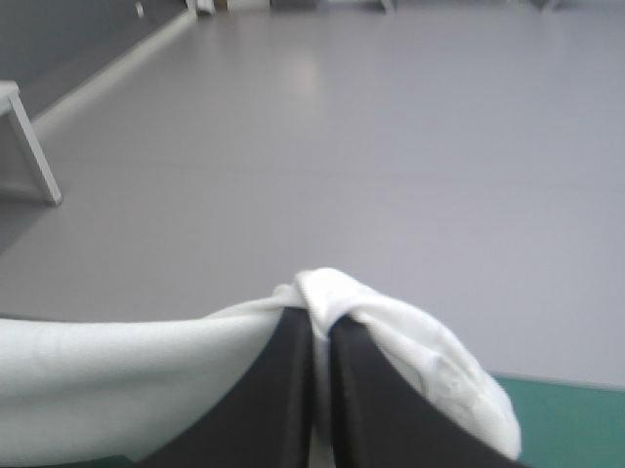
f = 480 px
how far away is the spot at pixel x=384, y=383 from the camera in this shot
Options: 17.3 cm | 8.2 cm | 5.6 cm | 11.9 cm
8.2 cm
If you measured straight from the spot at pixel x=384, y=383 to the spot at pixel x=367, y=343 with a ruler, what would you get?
1.5 cm
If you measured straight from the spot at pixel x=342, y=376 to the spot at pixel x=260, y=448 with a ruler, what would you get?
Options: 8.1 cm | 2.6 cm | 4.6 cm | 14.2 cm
2.6 cm
